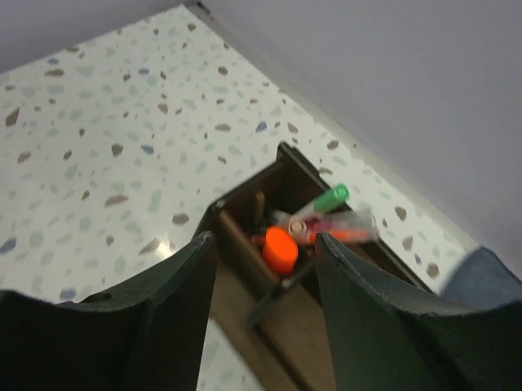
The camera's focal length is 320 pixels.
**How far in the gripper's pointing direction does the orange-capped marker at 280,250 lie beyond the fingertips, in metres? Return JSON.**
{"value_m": 0.027}

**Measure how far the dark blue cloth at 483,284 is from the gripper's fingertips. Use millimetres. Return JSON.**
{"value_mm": 332}

